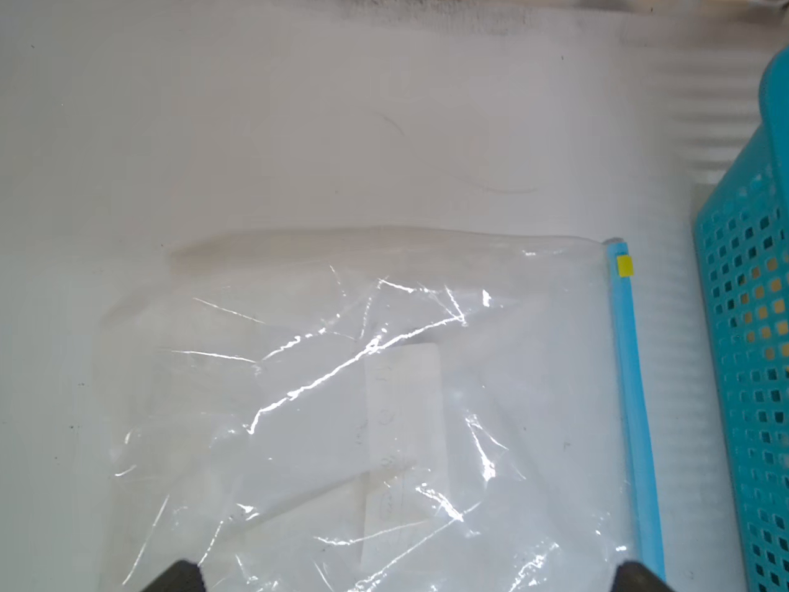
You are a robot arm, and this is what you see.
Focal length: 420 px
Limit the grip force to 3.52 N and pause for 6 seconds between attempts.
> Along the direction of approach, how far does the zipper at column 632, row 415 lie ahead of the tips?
Approx. 16.4 cm.
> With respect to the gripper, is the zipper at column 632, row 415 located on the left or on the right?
Right.
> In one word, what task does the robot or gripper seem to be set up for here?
Bagging
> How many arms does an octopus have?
Eight
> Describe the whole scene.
A clear plastic bag with a blue closing strip and a yellow slider lies flat on a pale surface, its wrinkles catching the light. Part of a teal basket with square holes stands at the right. Two dark fingertips show at the bottom edge.
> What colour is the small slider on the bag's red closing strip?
Yellow, but the strip is blue.
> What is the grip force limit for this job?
3.52 N
